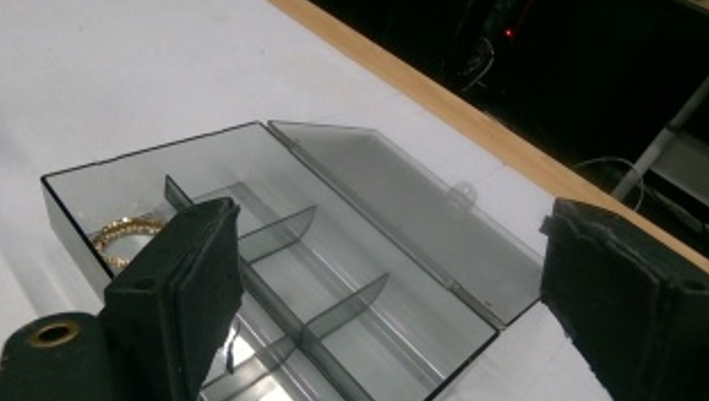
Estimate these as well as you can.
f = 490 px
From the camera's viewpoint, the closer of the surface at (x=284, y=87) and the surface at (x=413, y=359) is the surface at (x=413, y=359).
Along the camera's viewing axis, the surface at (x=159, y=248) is 0.08 metres out.
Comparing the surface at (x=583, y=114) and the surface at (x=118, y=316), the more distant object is the surface at (x=583, y=114).
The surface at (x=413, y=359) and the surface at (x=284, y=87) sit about 0.27 metres from each other.
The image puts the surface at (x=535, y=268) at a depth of 0.33 metres.
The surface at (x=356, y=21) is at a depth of 1.50 metres.
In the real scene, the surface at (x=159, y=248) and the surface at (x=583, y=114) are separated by 1.72 metres, point to point.
